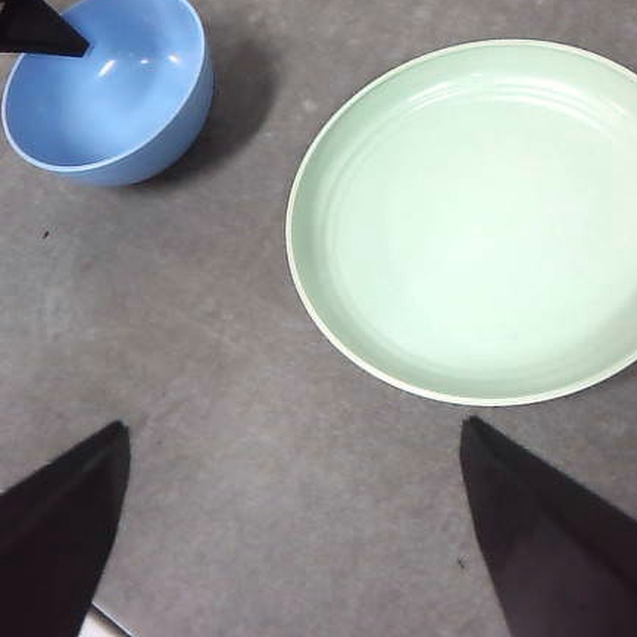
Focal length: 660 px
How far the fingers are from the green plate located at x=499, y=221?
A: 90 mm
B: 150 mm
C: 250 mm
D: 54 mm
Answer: C
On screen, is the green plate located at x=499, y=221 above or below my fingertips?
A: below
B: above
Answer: B
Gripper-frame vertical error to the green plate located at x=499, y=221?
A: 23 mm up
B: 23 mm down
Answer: B
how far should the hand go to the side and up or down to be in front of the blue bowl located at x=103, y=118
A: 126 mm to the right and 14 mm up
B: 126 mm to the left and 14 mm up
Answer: B
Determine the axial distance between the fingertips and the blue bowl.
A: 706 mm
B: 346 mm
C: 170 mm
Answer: B
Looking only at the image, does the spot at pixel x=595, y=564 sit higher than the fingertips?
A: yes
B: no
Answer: B
